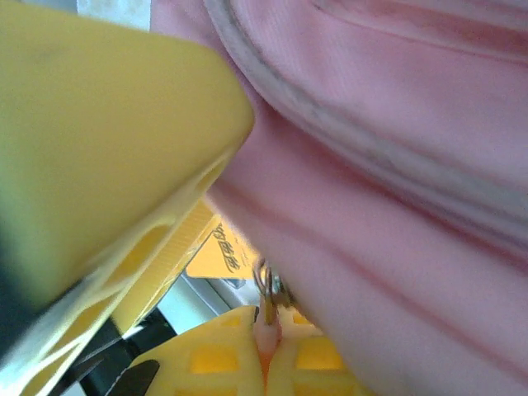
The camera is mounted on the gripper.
the pink fabric located at (x=421, y=304) left or right of hand:
right
Vertical direction from the gripper's centerline to the pink fabric located at (x=421, y=304) in wrist view:
up
range to the pink fabric located at (x=421, y=304) (millimetres):
58
